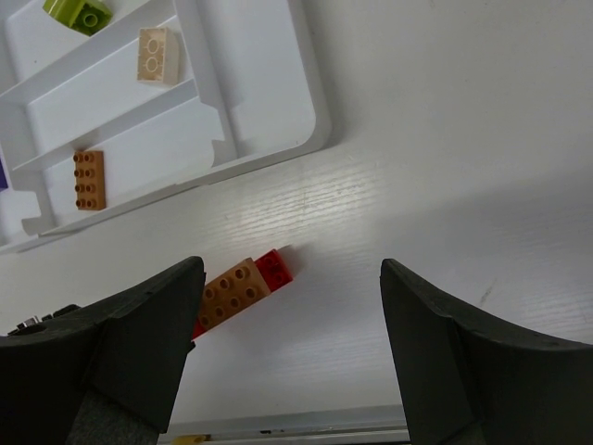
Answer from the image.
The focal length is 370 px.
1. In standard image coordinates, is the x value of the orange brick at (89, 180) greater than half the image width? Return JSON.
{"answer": "no"}
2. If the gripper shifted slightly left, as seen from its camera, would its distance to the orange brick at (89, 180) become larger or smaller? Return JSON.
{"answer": "smaller"}
